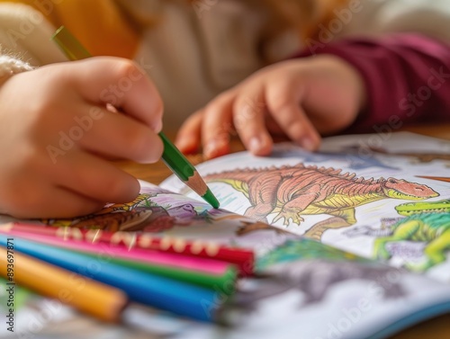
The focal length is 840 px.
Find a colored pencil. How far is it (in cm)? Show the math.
Position in the image: (169, 147)
Edges: (58, 30), (218, 206)
Apparent size = √((218 − 58)² + (206 − 30)²) = 238 px
Actual size ≈ 12.5 cm
Depth = focal length × actual size / apparent size = 840 × 12.5 / 238 = 44.1 cm
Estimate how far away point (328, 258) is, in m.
0.359
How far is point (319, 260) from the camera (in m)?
0.357
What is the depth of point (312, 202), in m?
0.445
